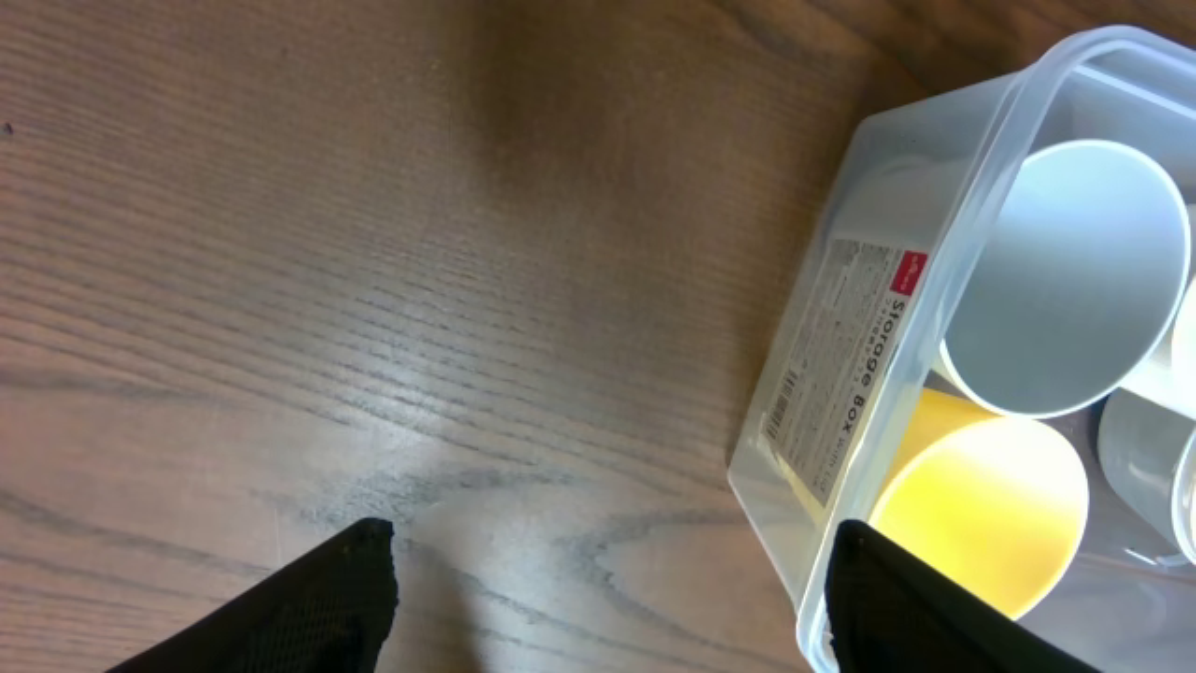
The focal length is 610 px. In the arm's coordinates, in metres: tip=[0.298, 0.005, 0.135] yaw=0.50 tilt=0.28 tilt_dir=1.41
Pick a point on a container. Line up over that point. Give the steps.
Container: at (1107, 90)
Going straight down, the gripper lands at: (536, 334)
Offset right in the image ≈ 0.144 m
Offset up in the image ≈ 0.082 m
Image right, in the arm's axes = (cos(yaw), sin(yaw)) = (cos(0.50), sin(0.50)) = (0.878, 0.479)
Image up, in the arm's axes = (-sin(yaw), cos(yaw)) = (-0.479, 0.878)
Move = offset right × image right + offset up × image up = 0.144 × (0.878, 0.479) + 0.082 × (-0.479, 0.878) = (0.087, 0.141) m
New position = tip + move = (0.298, 0.005) + (0.087, 0.141) = (0.385, 0.146) m
Length of the move = √(0.087² + 0.141²) = 0.166 m
Lined up before moving (within 0.02 m)? 0.166 ≥ 0.02, so no
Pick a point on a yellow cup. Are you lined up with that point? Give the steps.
Yellow cup: at (982, 505)
Going straight down, the gripper lands at: (536, 334)
Offset right in the image ≈ 0.145 m
Offset up in the image ≈ -0.047 m
Image right, in the arm's axes = (cos(yaw), sin(yaw)) = (cos(0.50), sin(0.50)) = (0.878, 0.479)
Image up, in the arm's axes = (-sin(yaw), cos(yaw)) = (-0.479, 0.878)
Move = offset right × image right + offset up × image up = 0.145 × (0.878, 0.479) + (-0.047) × (-0.479, 0.878) = (0.150, 0.028) m
New position = tip + move = (0.298, 0.005) + (0.150, 0.028) = (0.448, 0.033) m
Length of the move = √(0.150² + 0.028²) = 0.153 m
Lined up (within 0.02 m)? 0.153 ≥ 0.02, so no
